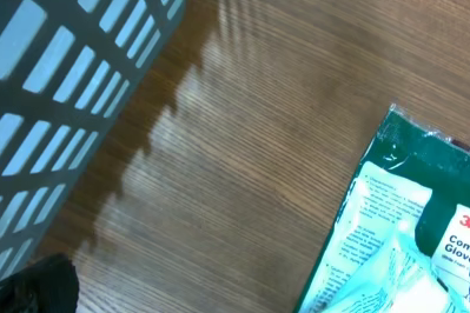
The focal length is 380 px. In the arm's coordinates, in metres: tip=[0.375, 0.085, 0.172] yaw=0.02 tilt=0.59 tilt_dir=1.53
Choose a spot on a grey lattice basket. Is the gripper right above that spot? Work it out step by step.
Grey lattice basket: pixel (41, 7)
Spot straight below the gripper: (266, 220)
Offset right in the picture ≈ -0.075 m
Offset up in the picture ≈ 0.079 m
Picture right, in the arm's axes = (cos(yaw), sin(yaw)) = (cos(0.02), sin(0.02)) = (1.000, 0.020)
Picture up, in the arm's axes = (-sin(yaw), cos(yaw)) = (-0.020, 1.000)
Move = offset right * picture right + offset up * picture up = -0.075 * (1.000, 0.020) + 0.079 * (-0.020, 1.000) = (-0.077, 0.077) m
Goal = tip + move = (0.375, 0.085) + (-0.077, 0.077) = (0.298, 0.162) m
Distance to move = sqrt((-0.077)^2 + 0.077^2) = 0.109 m
Lined up (within 0.02 m)? 0.109 >= 0.02, so no
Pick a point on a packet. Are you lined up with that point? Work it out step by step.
Packet: pixel (429, 187)
Spot straight below the gripper: (266, 220)
Offset right in the picture ≈ 0.115 m
Offset up in the picture ≈ 0.024 m
Picture right, in the arm's axes = (cos(yaw), sin(yaw)) = (cos(0.02), sin(0.02)) = (1.000, 0.020)
Picture up, in the arm's axes = (-sin(yaw), cos(yaw)) = (-0.020, 1.000)
Move = offset right * picture right + offset up * picture up = 0.115 * (1.000, 0.020) + 0.024 * (-0.020, 1.000) = (0.115, 0.026) m
Goal = tip + move = (0.375, 0.085) + (0.115, 0.026) = (0.490, 0.111) m
Distance to move = sqrt(0.115^2 + 0.026^2) = 0.118 m
Lined up (within 0.02 m)? 0.118 >= 0.02, so no
